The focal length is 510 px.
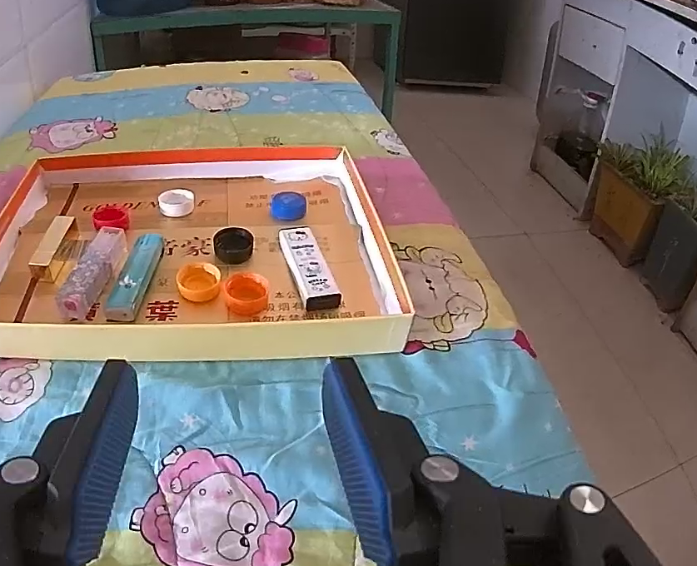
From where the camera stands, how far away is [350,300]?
1.187ft

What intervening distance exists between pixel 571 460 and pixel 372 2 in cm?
134.6

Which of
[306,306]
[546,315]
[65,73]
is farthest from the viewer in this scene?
[546,315]

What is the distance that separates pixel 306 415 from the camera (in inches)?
11.16

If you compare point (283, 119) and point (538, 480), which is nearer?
point (538, 480)

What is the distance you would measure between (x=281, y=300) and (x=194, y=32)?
187.8 centimetres

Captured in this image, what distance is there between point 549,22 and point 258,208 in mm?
2323

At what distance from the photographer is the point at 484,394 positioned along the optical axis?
12.21 inches

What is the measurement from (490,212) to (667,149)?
62.7 centimetres

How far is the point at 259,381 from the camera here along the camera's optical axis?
0.30 meters

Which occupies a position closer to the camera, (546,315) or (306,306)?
(306,306)

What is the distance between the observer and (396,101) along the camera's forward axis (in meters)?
2.18

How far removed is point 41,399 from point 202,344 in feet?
0.34

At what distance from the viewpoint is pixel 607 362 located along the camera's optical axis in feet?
3.54

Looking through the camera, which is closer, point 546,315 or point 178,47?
point 546,315

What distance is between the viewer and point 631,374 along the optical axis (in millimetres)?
1056

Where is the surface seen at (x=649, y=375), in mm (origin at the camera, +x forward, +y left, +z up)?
(1052, -729, -228)

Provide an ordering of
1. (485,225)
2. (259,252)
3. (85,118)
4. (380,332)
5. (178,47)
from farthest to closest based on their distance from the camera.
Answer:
(178,47), (485,225), (85,118), (259,252), (380,332)

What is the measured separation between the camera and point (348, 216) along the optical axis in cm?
44.1

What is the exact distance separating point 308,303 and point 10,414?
0.20m

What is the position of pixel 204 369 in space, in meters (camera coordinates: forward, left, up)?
(0.299, 0.086, -0.053)

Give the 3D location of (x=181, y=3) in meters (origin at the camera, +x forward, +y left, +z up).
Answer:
(1.125, 0.403, 0.722)

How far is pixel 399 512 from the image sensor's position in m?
0.07
